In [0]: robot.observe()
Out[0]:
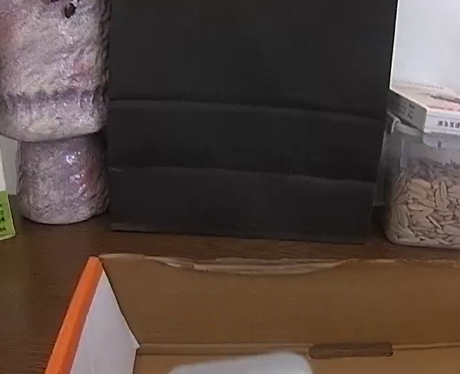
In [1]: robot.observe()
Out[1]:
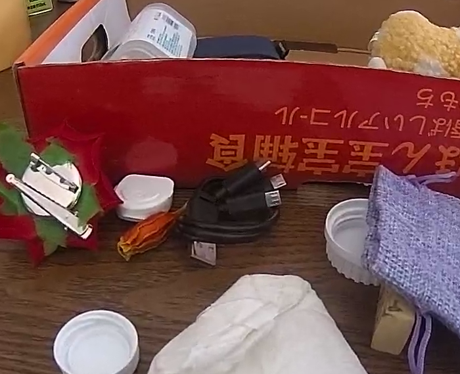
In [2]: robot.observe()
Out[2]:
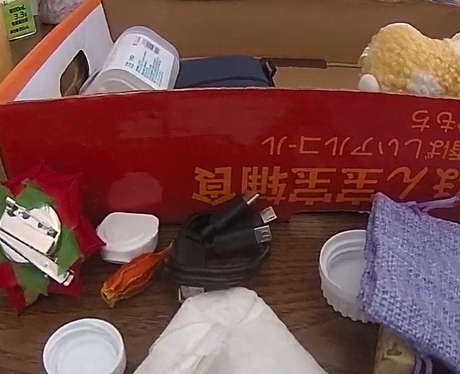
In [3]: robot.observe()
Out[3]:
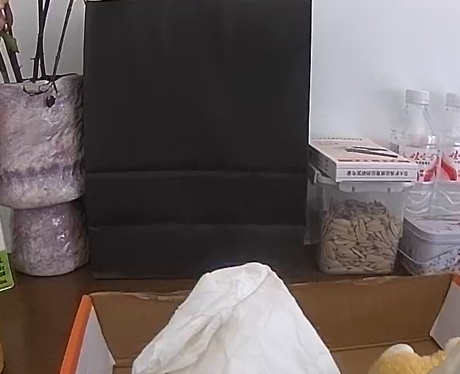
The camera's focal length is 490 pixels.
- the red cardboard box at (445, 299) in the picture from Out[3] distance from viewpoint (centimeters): 41.4
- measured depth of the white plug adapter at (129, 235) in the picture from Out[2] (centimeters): 20.8
